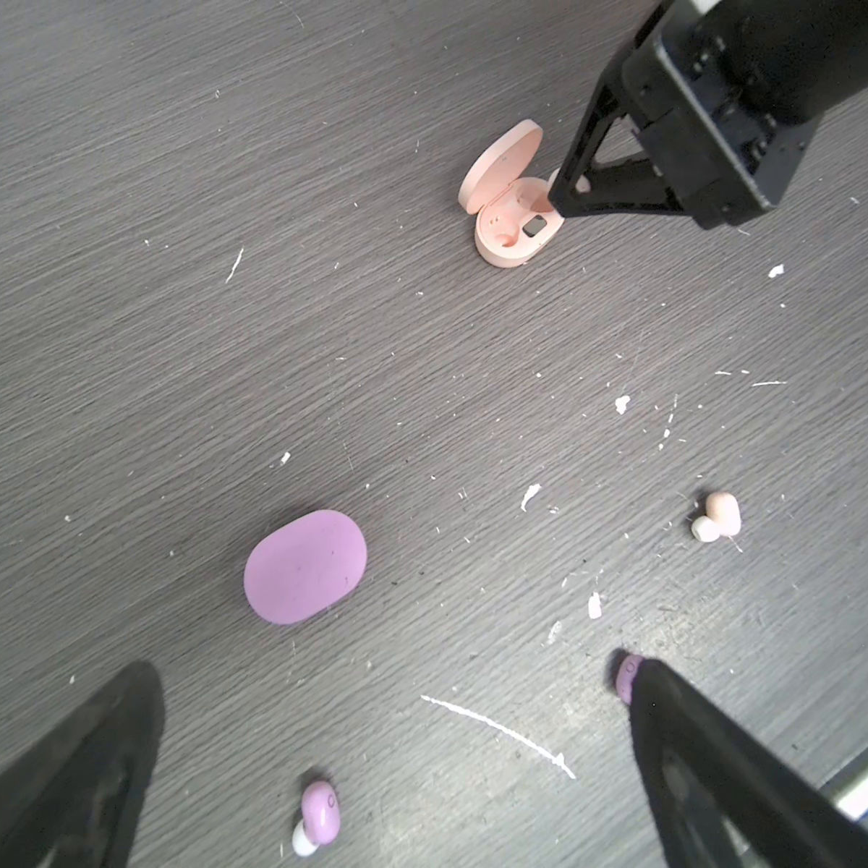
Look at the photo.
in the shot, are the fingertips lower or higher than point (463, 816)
In the shot, the fingertips appear higher than point (463, 816).
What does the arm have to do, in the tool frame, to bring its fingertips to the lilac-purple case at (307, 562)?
Using the gripper's own axes, the move from the fingertips to the lilac-purple case at (307, 562) is 3.6 centimetres left, 7.2 centimetres down and 11.4 centimetres forward.
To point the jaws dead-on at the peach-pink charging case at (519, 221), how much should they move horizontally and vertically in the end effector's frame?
To center the peach-pink charging case at (519, 221) on the tool axis, the gripper moves 8.1 centimetres right and 5.4 centimetres up.
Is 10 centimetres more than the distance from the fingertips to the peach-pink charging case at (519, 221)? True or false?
false
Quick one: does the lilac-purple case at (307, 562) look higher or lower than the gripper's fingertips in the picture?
The lilac-purple case at (307, 562) is higher in the picture.
